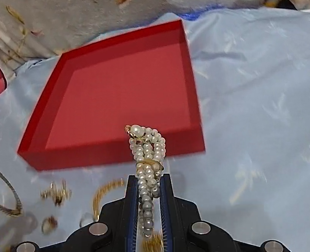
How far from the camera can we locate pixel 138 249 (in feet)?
0.659

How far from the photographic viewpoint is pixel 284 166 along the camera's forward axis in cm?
21.7

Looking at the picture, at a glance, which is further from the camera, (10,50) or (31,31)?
(10,50)

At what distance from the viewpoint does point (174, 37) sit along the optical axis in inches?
15.79

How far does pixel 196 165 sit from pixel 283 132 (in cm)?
11.1

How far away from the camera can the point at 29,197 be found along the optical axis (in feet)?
0.908

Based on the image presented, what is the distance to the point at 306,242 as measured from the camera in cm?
15.8

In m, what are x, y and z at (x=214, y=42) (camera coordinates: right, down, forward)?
(0.102, -0.142, 0.374)

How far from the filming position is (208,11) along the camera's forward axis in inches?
17.14

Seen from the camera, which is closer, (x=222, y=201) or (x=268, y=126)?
(x=222, y=201)

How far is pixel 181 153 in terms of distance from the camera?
0.855 ft

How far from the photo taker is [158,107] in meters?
0.327

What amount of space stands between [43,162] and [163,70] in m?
0.231

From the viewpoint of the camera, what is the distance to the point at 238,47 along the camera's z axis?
1.162ft

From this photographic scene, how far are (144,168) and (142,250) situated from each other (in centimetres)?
11.9

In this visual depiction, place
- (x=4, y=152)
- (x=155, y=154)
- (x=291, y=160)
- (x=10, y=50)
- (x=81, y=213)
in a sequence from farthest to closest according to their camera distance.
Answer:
(x=10, y=50) → (x=4, y=152) → (x=81, y=213) → (x=291, y=160) → (x=155, y=154)

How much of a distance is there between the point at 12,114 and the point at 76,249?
469mm

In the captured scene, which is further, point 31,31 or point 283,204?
point 31,31

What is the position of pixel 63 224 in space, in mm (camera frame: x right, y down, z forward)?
(-104, 113, 237)

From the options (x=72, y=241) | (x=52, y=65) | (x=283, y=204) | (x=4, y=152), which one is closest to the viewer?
(x=72, y=241)

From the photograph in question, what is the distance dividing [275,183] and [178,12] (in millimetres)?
412

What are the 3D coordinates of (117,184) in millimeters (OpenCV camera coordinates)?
(-42, 66, 260)

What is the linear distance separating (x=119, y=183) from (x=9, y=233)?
16.8cm
